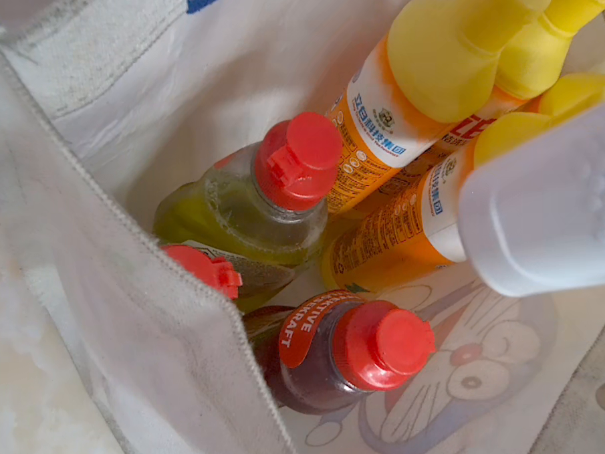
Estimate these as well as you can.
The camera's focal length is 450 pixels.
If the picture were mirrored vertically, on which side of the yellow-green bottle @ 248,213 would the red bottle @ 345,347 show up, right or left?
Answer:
Right.
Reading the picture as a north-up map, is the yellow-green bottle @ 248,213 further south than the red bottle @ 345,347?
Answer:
No.
